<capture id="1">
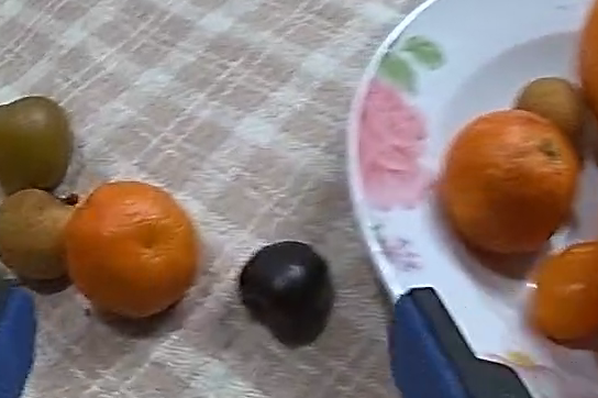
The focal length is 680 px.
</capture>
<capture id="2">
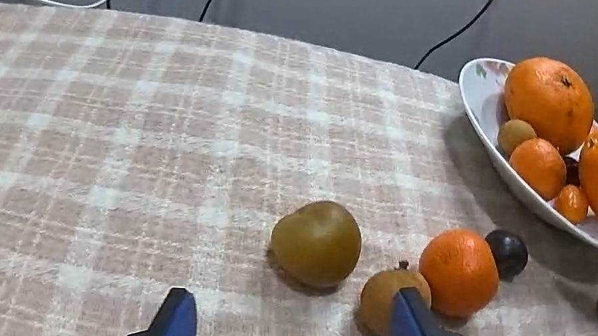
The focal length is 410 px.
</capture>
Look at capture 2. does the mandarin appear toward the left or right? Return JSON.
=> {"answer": "right"}
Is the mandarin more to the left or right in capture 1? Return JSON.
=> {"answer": "left"}
